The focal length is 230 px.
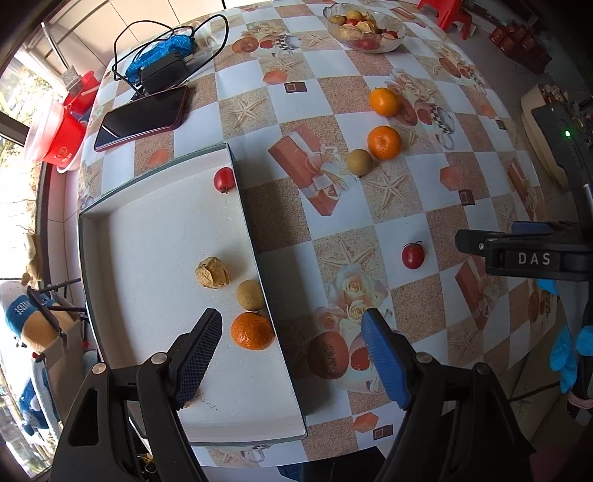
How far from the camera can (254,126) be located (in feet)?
0.73

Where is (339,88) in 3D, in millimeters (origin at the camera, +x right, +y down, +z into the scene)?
(60, -203, 223)

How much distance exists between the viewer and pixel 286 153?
218mm

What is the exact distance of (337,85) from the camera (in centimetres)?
22.4

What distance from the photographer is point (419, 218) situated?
0.694 feet

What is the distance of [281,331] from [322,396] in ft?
0.28

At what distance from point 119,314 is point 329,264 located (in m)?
0.25

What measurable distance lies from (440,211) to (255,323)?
0.22 m

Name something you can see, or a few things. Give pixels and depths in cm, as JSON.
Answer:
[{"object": "red cherry tomato", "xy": [223, 179], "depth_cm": 19.8}, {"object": "phone", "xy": [142, 116], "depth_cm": 22.1}, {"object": "small tan fruit", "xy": [251, 294], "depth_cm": 18.7}, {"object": "papery husk fruit", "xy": [212, 273], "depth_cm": 18.5}, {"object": "white tray", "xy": [256, 259], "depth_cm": 17.9}, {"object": "orange", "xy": [253, 330], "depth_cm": 17.2}]

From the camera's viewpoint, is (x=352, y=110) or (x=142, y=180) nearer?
(x=142, y=180)

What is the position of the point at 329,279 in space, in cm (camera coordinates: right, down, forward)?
(3.6, 2.4, 21.0)

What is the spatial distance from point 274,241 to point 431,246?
0.546ft

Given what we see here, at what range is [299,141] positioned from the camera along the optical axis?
0.22 metres

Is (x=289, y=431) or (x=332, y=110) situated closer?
(x=289, y=431)

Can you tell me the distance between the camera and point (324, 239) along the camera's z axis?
0.21 m

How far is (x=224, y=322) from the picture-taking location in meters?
0.21

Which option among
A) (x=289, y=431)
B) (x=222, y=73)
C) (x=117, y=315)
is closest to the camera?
(x=289, y=431)

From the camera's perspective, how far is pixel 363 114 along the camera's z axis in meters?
0.22
